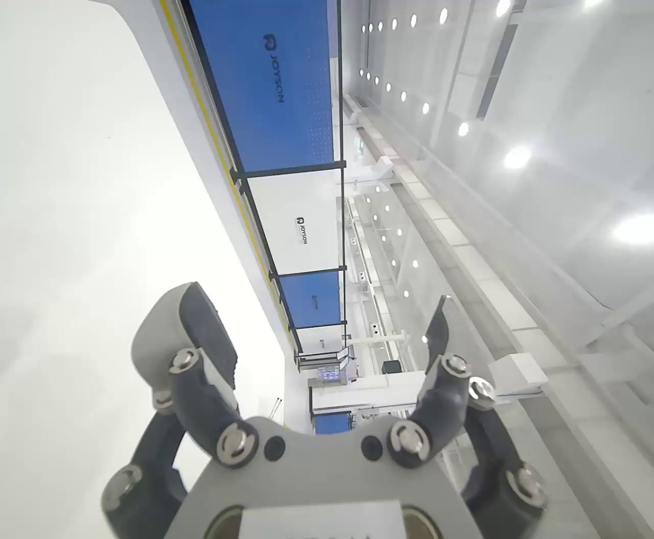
The image puts the spot at pixel column 480, row 41 at a depth of 3.32 m.
The spot at pixel column 461, row 218 has a depth from the camera of 4.14 m.
The distance from the camera to the spot at pixel column 554, row 9 is 2.47 m.
As for the spot at pixel column 514, row 221 and the spot at pixel column 531, row 406, the farther away is the spot at pixel column 514, row 221.
Judging by eye, the spot at pixel column 310, row 354 is 3.28 m from the camera.
A string stretched from the spot at pixel column 480, row 41 to the spot at pixel column 514, row 221 would measure 2.68 m.
The distance from the spot at pixel column 531, row 406 to the spot at pixel column 53, row 243 is 4.18 m.
The spot at pixel column 53, row 243 has a depth from the camera of 0.17 m.
